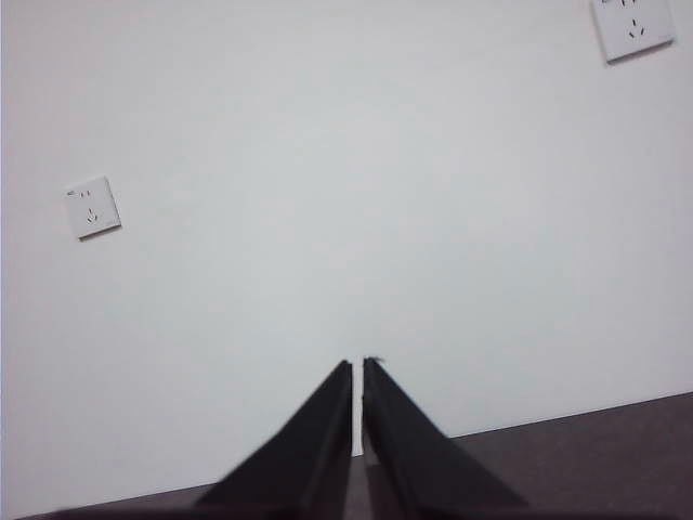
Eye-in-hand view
(1) Distance of pixel (620, 184) from the lens (centimeters)? Reply in plain English.
Solution: Roughly 69.5 cm.
(2) Of the two, pixel (387, 470) and pixel (460, 153), which is closest to the camera? Reply in plain English.
Solution: Pixel (387, 470) is closest.
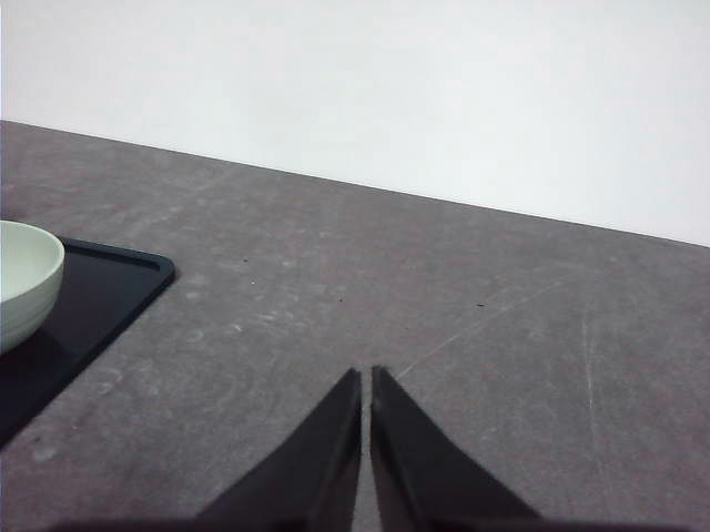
(3) Distance of pixel (624, 65) from the lens (centimeters)? Reply in plain English.
Solution: Roughly 63.3 cm.
(4) Of the two, pixel (223, 293) and pixel (470, 382), which is closest to the camera? Reply in plain English.
Solution: Pixel (470, 382) is closest.
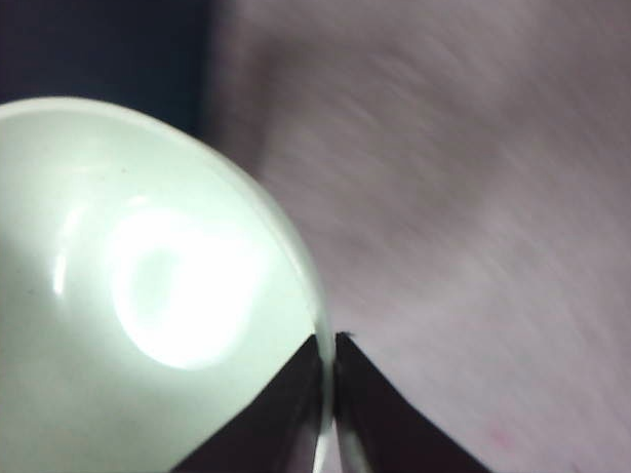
(5) Distance of pixel (12, 397) from the lens (centimeters)? Reply in plain English.
Solution: Roughly 14.9 cm.
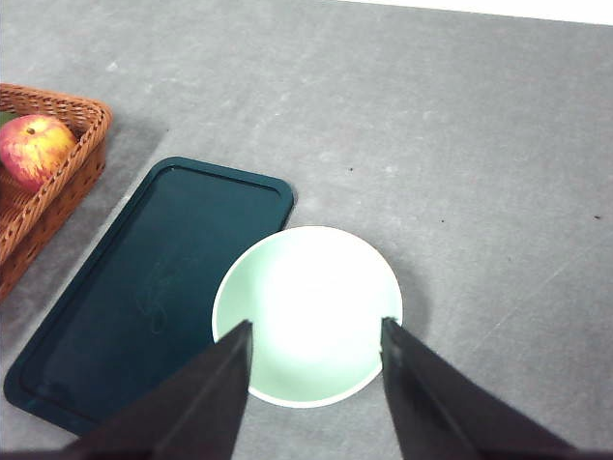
(6) Distance of pixel (85, 388) from the lens (centimeters)? Reply in plain English.
Solution: Roughly 35.4 cm.
